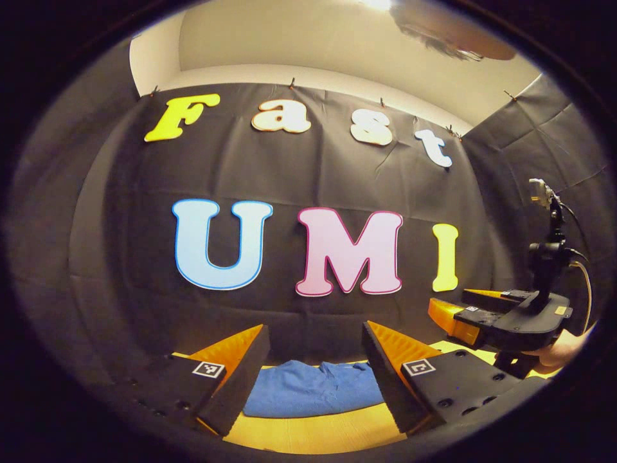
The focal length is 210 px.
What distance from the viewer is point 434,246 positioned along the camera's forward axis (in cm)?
60.6

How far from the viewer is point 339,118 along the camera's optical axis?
0.687 m

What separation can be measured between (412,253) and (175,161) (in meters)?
0.892

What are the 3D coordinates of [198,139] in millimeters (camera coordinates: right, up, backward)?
(-407, 389, -614)

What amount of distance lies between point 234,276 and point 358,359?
47.6 centimetres

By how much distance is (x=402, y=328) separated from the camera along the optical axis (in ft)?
1.776

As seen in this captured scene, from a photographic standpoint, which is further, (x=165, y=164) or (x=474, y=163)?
(x=474, y=163)

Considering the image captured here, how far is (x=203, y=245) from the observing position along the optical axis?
543 mm

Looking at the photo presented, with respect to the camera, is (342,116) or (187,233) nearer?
(187,233)

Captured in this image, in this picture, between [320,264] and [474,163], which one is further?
[474,163]

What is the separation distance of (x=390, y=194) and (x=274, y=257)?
1.424 ft

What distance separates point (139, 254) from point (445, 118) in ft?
5.456

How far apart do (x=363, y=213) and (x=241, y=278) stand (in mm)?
417

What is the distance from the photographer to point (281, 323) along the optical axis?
52.0 cm

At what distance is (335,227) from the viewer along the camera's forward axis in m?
0.586

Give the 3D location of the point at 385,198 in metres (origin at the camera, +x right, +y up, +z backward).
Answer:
(0.251, 0.124, -0.627)

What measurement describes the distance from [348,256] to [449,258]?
39.5cm

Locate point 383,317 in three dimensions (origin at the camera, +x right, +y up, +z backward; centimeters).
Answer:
(22.7, -29.7, -54.3)

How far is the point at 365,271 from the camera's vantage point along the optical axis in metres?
0.569

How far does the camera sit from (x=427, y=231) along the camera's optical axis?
617 mm

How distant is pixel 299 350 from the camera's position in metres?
0.505
